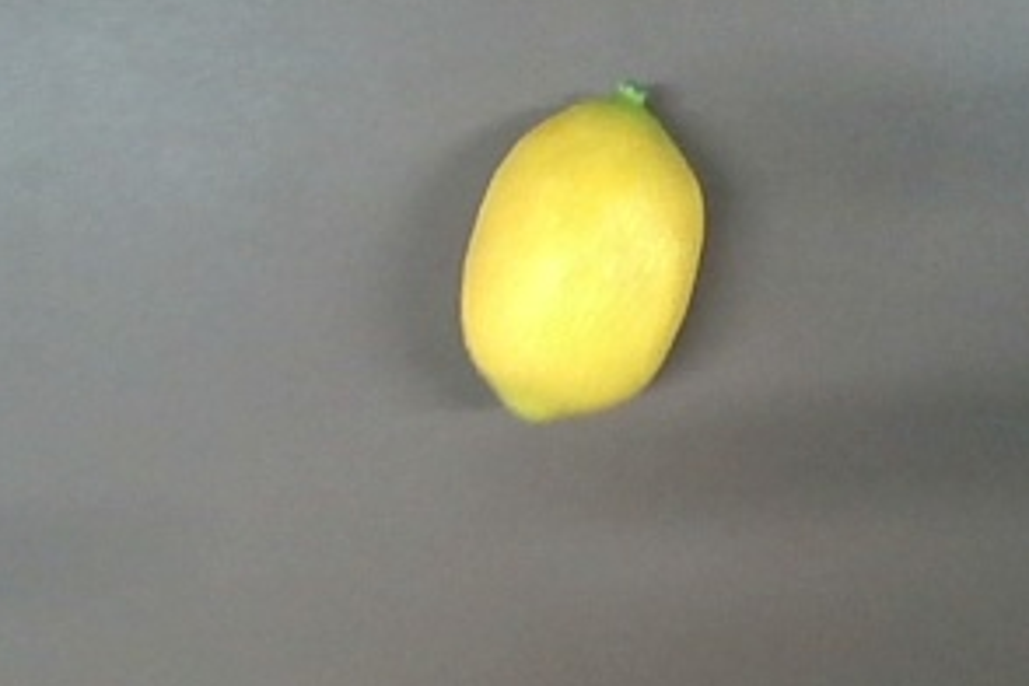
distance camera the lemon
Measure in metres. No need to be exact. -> 0.36 m.
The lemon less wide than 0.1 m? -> Yes.
